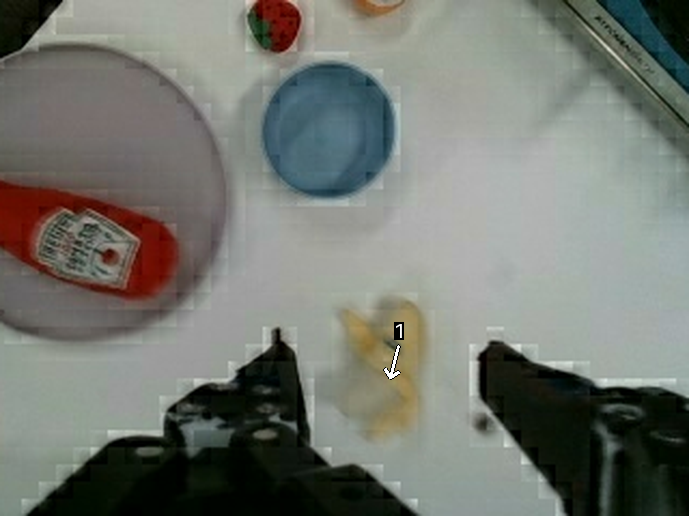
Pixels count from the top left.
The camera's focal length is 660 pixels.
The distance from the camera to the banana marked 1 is 22.4 inches.
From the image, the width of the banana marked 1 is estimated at 2.7 inches.
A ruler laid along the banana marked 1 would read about 4.7 inches.
